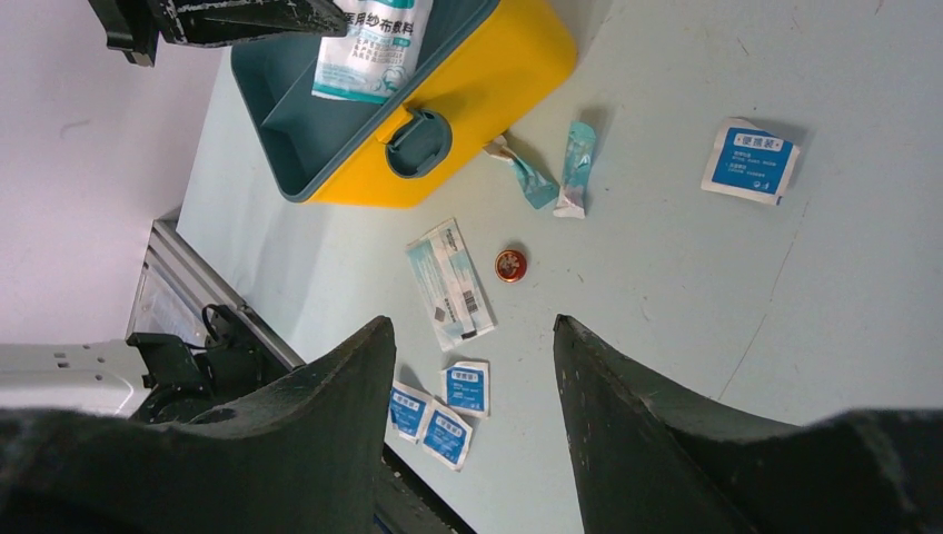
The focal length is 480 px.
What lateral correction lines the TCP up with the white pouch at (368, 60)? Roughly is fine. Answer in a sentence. Compared with the fingertips, the white pouch at (368, 60) sits off to the side by 6 centimeters left.
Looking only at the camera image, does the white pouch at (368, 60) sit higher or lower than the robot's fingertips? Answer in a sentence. The white pouch at (368, 60) is higher in the camera image.
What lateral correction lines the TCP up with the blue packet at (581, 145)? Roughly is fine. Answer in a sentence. Compared with the fingertips, the blue packet at (581, 145) sits off to the side by 8 centimeters right.
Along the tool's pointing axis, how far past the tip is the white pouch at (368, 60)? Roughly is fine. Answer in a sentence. The gripper's remaining advance to be level with the white pouch at (368, 60) is 18 centimeters.
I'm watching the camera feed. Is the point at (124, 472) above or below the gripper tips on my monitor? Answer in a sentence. The point at (124, 472) appears below the gripper tips in the photo.
